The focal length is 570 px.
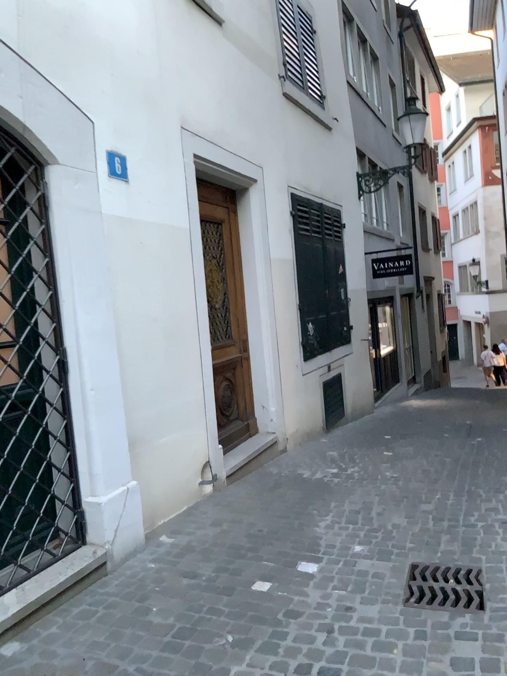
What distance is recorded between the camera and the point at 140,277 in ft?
12.1

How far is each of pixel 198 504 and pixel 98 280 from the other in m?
1.91

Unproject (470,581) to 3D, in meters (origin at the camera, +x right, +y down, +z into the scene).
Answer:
(1.11, 1.28, 2.89)

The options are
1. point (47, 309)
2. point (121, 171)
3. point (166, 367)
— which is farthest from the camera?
point (166, 367)

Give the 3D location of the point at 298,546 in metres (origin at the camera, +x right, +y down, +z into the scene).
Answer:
(0.28, 1.30, 3.39)

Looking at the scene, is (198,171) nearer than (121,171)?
No

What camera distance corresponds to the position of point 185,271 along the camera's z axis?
169 inches

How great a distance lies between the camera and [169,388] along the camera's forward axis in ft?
13.1

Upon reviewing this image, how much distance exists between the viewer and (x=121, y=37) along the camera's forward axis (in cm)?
357

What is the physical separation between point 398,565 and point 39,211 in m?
2.77

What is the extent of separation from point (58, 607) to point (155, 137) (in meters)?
2.95

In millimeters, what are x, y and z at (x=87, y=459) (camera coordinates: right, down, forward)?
(-935, 729, 3197)

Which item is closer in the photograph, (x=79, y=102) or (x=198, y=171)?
(x=79, y=102)

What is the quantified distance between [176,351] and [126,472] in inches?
40.3

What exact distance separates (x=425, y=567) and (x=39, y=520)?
2.07m

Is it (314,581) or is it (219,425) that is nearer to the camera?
(314,581)

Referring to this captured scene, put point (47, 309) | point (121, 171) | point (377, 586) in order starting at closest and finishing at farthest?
1. point (377, 586)
2. point (47, 309)
3. point (121, 171)

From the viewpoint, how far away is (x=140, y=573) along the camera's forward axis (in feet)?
10.2

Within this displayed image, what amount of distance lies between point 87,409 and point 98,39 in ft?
7.15

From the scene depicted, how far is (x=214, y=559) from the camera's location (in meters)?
3.24

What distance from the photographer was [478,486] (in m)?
4.22

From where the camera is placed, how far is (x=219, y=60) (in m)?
4.86

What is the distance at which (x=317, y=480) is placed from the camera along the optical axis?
470 cm
